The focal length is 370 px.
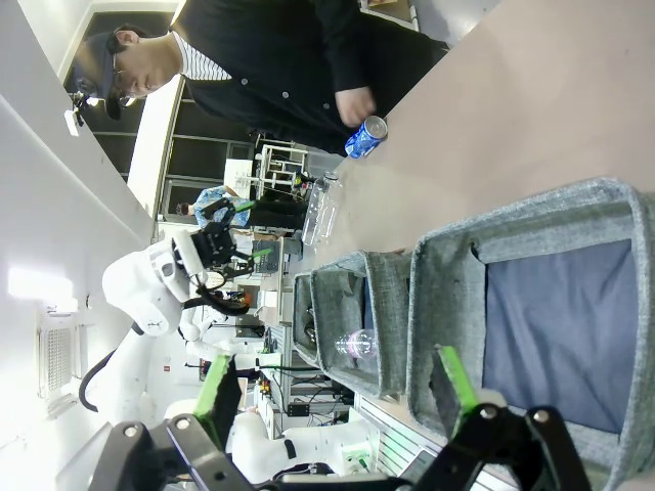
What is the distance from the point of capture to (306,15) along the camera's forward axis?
0.659m

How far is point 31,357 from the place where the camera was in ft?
6.577

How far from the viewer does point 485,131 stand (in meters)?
0.431

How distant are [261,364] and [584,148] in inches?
96.14

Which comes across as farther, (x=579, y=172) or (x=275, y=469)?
(x=275, y=469)

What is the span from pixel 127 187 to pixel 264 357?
3.358 meters

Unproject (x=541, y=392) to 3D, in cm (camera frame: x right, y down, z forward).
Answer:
(21.4, 14.0, 30.7)

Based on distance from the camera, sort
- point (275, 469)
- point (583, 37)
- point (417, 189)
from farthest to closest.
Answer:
1. point (275, 469)
2. point (417, 189)
3. point (583, 37)

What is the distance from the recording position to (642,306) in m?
0.157

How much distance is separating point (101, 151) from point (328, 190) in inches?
134.55

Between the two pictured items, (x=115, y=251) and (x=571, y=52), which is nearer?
(x=571, y=52)

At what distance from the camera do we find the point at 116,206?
4.016 m

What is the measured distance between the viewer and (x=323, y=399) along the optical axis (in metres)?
2.639

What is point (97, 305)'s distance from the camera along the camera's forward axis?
345.6 centimetres

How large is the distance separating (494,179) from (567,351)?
0.225 meters

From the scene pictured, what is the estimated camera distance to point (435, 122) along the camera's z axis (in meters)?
0.553

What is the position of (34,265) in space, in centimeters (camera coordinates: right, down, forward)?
(-222.8, 9.8, 216.0)

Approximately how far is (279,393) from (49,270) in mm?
2124

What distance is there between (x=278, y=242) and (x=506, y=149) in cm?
221.3

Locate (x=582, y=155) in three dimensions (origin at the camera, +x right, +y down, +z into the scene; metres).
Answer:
(0.243, -0.092, 0.284)

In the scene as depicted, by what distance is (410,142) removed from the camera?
632mm

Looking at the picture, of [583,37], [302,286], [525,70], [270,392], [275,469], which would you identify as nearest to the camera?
[583,37]

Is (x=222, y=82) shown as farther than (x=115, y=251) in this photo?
No
